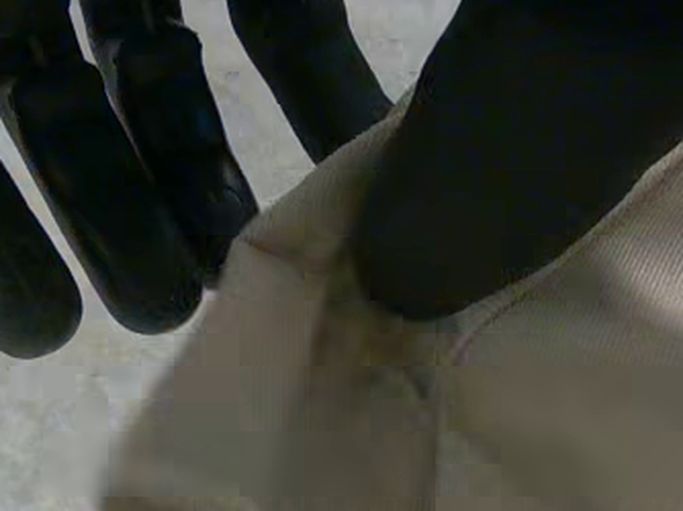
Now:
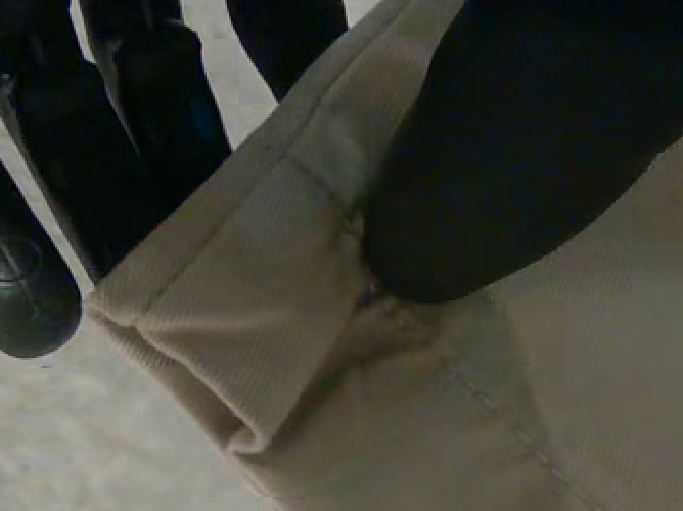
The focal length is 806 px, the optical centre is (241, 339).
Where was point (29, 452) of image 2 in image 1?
[135, 391]
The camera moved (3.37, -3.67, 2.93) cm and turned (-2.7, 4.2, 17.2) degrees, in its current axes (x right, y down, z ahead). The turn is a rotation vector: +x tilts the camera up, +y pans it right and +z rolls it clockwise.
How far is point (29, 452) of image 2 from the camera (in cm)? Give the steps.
In image 1: (135, 391)
Lens distortion: small
Without the rotation = (135, 391) rotated by (2.7, -4.2, -17.2) degrees = (90, 392)
Parallax in x = 90 - 29 = 61 px
Pixels from centre = 90 - 241 = -151 px
Depth = (focal length × move right - pixels from centre × move ahead) / parallax = (806 × 3.37 - (-151) × 2.93) / 61 = (2716.22 - (-442.43)) / 61 = 3158.65 / 61 = 51.8 cm
